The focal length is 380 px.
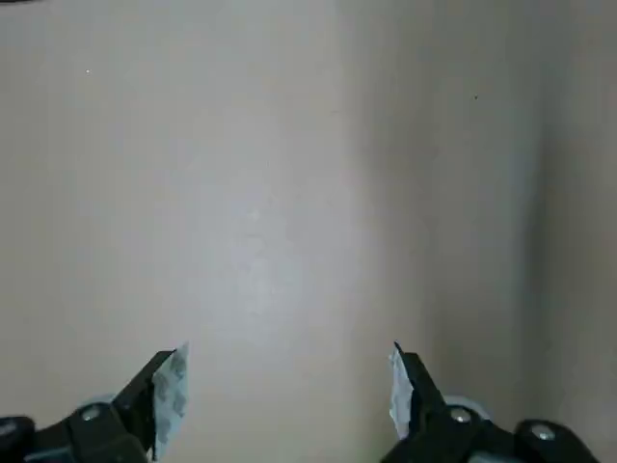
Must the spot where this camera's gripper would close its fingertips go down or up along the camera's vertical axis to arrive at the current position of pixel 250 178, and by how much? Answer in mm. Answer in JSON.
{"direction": "up", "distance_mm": 135}

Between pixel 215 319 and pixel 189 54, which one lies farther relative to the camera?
pixel 215 319

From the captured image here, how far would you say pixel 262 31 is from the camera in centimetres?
50.5

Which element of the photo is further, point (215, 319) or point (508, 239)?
point (215, 319)

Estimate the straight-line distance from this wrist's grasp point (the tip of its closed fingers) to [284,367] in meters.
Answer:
0.482

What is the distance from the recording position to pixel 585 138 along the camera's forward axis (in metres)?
0.514

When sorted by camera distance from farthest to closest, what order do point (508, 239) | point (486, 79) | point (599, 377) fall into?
point (599, 377) > point (508, 239) > point (486, 79)

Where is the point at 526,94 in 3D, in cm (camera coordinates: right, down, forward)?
(29.6, -19.5, 50.6)

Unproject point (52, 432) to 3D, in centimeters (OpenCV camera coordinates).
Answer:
(-6.8, 5.2, 9.8)

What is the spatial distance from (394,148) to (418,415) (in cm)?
46.5

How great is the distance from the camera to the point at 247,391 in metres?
0.621

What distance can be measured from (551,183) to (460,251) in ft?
0.517

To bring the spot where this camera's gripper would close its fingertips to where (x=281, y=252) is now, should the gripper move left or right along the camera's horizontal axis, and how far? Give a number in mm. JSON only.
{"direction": "left", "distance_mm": 36}

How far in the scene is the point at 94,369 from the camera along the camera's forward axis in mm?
626

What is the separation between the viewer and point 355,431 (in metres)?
0.628

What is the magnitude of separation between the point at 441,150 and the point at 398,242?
14.4 centimetres

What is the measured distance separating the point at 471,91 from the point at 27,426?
1.853ft

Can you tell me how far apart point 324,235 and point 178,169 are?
236 mm

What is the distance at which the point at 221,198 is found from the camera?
1.824 ft

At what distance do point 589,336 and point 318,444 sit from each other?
1.538 ft

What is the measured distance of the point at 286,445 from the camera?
2.101 ft

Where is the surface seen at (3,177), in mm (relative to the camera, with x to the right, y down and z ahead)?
(-466, -89, 563)

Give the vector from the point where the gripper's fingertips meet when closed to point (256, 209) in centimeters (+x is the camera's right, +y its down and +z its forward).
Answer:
(-7.1, -9.1, 40.1)

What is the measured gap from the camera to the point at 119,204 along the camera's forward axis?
564 millimetres

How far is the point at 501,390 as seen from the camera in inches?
23.61

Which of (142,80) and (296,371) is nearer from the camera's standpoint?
(142,80)

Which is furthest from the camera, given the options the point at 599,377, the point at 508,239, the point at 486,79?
the point at 599,377
